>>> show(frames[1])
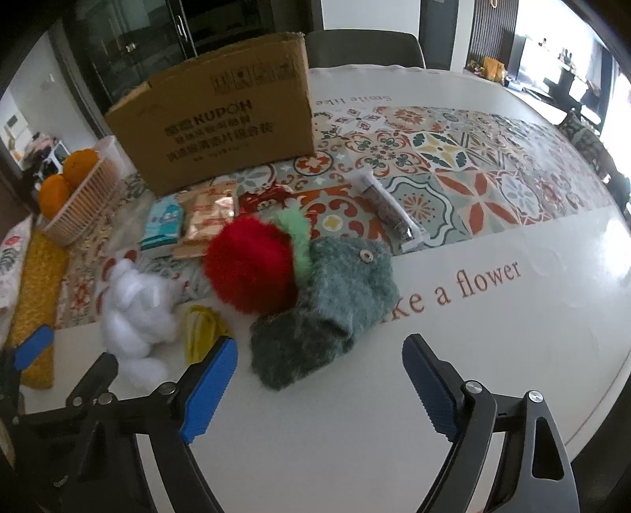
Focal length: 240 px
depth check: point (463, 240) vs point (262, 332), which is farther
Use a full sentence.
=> Comparing point (463, 240) with point (262, 332), the object at greater depth is point (463, 240).
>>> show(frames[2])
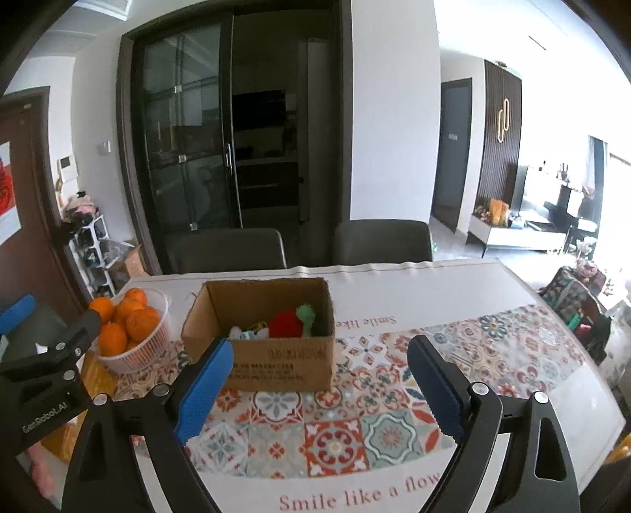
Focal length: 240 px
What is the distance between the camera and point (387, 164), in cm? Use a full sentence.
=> Point (387, 164) appears at a camera distance of 137.6 cm.
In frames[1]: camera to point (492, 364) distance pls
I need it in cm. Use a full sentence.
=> In camera coordinates, point (492, 364) has a depth of 15.9 cm.
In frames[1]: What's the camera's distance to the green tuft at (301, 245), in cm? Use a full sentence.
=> The green tuft at (301, 245) sits 17.7 cm from the camera.
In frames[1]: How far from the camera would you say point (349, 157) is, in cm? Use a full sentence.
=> Point (349, 157) is at a depth of 27.7 cm.
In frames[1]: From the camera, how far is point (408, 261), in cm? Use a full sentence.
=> The z-distance from the camera to point (408, 261) is 20.8 cm.
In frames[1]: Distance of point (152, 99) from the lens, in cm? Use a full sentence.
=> From where the picture was taken, point (152, 99) is about 15.5 cm away.
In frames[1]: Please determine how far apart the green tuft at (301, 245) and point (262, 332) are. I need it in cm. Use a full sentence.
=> Taking depth into account, the green tuft at (301, 245) and point (262, 332) are 7.4 cm apart.
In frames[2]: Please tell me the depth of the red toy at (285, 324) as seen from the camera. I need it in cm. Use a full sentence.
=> The red toy at (285, 324) lies at roughly 40.8 cm from the camera.
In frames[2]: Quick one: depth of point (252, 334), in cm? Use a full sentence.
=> The range from the camera to point (252, 334) is 44.3 cm.
